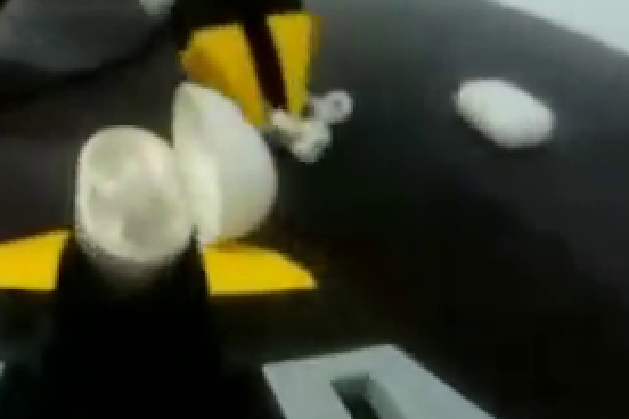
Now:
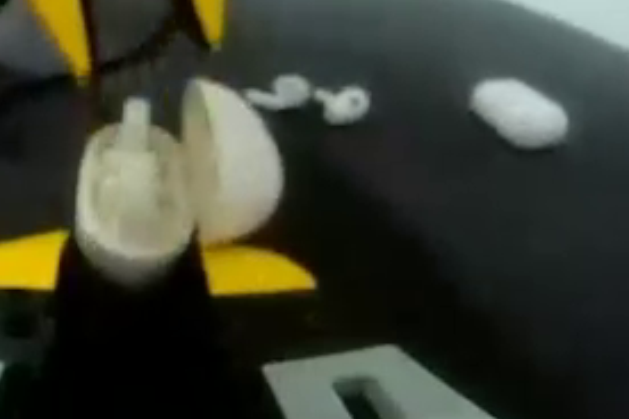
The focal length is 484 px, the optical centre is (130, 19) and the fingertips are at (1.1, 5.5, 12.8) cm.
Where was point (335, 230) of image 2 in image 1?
[328, 230]
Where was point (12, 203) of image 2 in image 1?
[7, 203]
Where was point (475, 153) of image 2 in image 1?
[462, 153]
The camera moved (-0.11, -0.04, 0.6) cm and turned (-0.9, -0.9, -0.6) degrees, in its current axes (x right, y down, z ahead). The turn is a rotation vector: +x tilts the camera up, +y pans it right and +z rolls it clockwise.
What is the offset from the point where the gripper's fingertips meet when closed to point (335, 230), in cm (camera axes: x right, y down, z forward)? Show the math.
Same point in image 1: (328, 230)
Lens distortion: too large to triangulate
Depth: about 13.8 cm
Right of the camera: about 6.7 cm
Down from the camera: about 6.9 cm
Offset = (right, down, depth) - fingertips = (6.7, 6.9, 13.8) - (1.1, 5.5, 12.8) = (5.6, 1.4, 1.0) cm
If I closed now, would that point be between the fingertips? no
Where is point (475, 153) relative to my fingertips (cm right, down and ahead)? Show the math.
Same point in image 1: (462, 153)
Lens distortion: too large to triangulate
Depth: about 17.7 cm
Right of the camera: about 16.1 cm
Down from the camera: about 6.2 cm
Offset = (right, down, depth) - fingertips = (16.1, 6.2, 17.7) - (1.1, 5.5, 12.8) = (15.0, 0.7, 4.9) cm
If I closed now, would that point be between the fingertips? no
